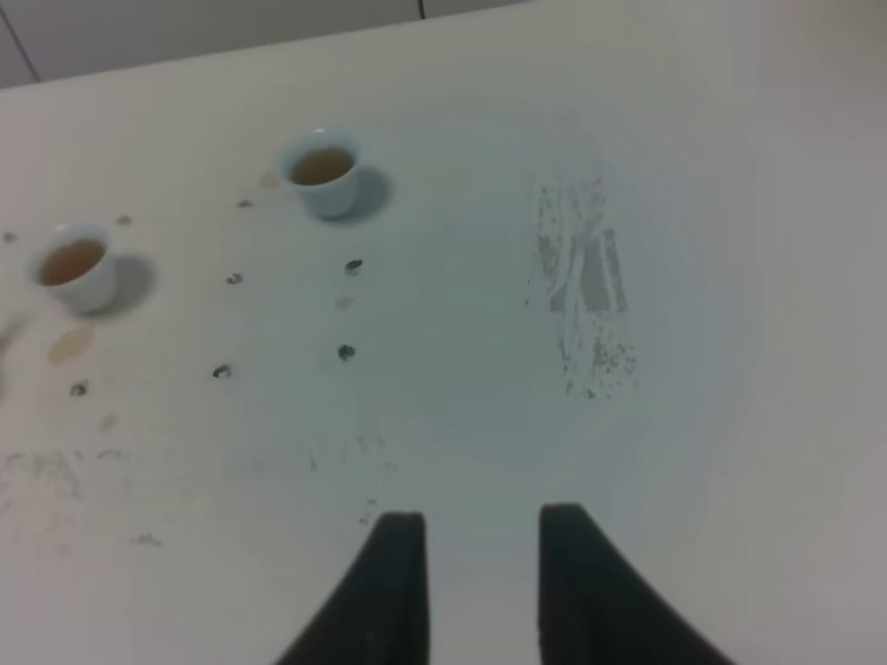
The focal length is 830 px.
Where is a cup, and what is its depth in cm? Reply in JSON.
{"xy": [322, 166], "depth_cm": 53.7}
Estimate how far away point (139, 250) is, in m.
0.569
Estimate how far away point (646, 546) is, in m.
0.373
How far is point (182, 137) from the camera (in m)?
0.650
